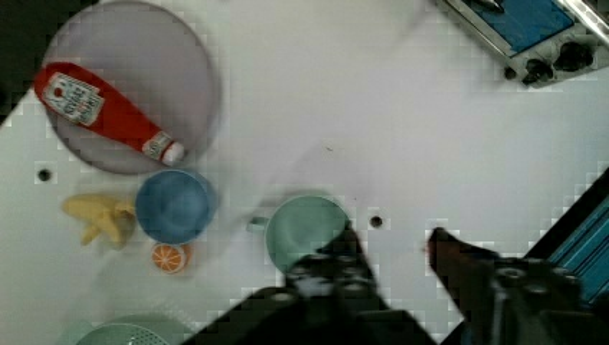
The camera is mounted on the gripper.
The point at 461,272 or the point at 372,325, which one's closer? point at 372,325
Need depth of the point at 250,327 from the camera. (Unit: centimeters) 9.3
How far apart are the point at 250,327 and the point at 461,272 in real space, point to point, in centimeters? 7.8
